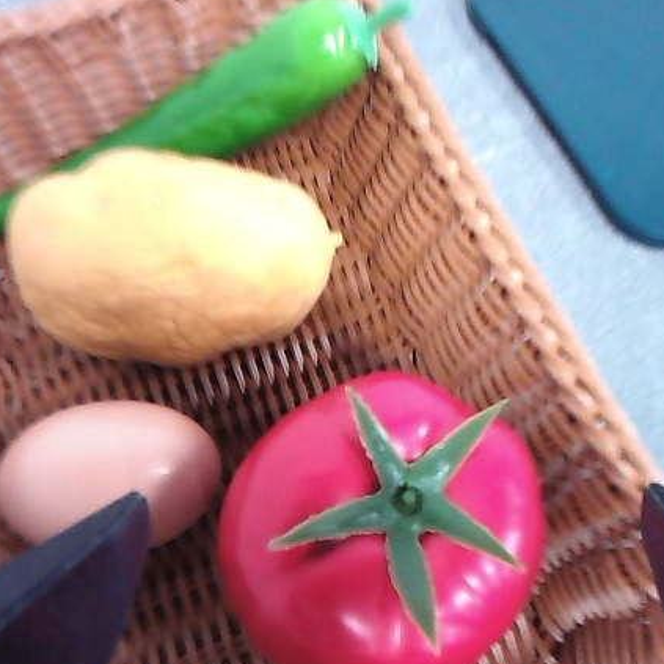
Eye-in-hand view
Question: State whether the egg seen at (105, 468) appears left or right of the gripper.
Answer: left

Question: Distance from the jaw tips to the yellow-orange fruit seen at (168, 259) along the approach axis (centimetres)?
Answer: 9.1

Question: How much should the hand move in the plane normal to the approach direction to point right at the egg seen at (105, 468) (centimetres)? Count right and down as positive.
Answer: -8.0, 3.1

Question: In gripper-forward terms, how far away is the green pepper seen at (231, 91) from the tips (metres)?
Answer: 0.151

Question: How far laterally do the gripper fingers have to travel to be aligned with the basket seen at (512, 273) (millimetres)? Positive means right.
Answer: 33

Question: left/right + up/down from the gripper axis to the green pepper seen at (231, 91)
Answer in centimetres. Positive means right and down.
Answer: -5.7, -6.4

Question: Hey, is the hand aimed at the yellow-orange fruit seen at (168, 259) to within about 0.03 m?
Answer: no

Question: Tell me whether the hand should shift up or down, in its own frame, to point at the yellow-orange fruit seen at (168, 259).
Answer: up

